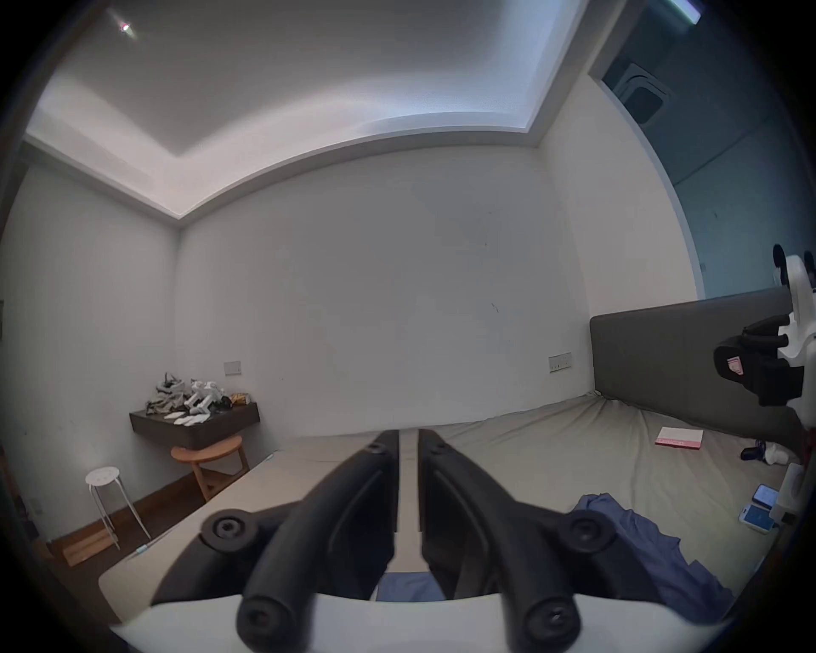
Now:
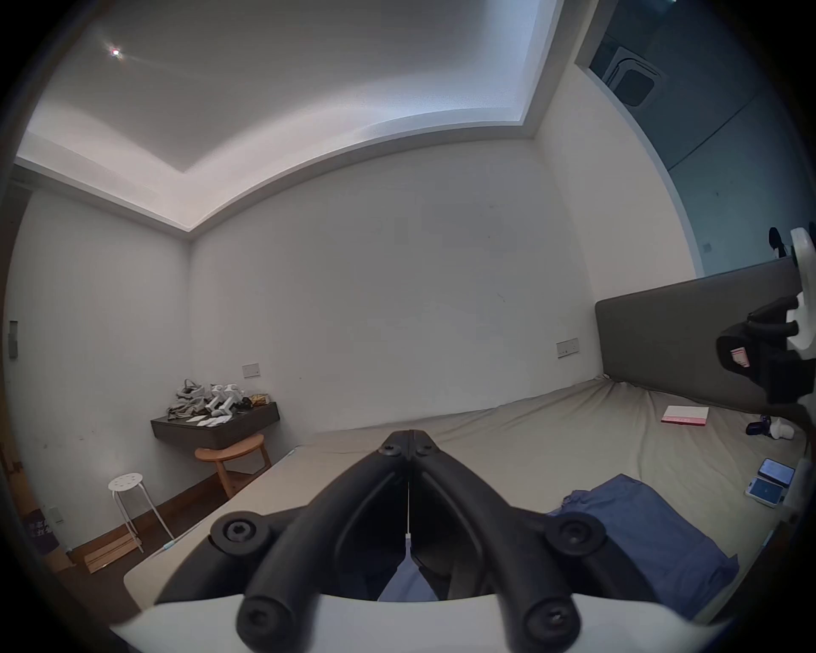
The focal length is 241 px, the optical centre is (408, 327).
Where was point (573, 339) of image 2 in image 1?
[566, 354]
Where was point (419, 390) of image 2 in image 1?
[405, 399]
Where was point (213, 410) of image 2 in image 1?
[192, 407]
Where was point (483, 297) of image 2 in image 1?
[477, 306]
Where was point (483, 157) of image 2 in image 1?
[486, 162]
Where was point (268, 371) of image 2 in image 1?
[250, 370]
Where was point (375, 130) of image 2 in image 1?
[377, 127]
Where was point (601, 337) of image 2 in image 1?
[595, 353]
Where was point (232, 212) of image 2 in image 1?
[224, 202]
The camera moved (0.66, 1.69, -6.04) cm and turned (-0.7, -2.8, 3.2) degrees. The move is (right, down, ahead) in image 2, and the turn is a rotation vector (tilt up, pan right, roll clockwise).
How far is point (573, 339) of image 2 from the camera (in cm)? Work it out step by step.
In image 1: (566, 354)
Lens distortion: too large to triangulate
Estimated depth: about 132.5 cm
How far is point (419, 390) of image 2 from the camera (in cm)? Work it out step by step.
In image 1: (405, 399)
Lens distortion: small
Corrected for the turn = (405, 399) rotated by (0.7, 2.8, -3.2) degrees = (421, 396)
Parallax in y = 396 - 390 = 6 px, too small to triangulate
Estimated depth: about 141.9 cm
